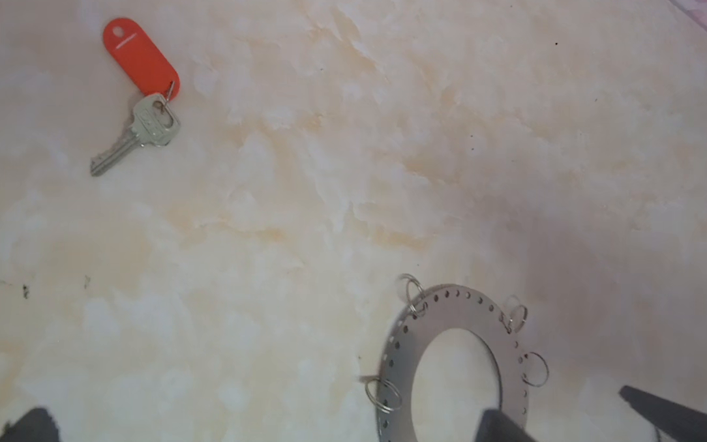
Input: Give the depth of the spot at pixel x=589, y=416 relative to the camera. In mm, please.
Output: 423 millimetres.
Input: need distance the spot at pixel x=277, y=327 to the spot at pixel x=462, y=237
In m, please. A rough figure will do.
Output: 0.16 metres.
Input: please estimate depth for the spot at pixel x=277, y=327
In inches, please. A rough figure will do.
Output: 10 inches.
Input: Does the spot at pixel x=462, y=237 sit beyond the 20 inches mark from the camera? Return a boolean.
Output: False
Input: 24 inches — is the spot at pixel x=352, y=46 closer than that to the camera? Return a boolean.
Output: True
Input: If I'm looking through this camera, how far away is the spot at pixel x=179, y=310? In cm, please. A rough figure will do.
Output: 22 centimetres.
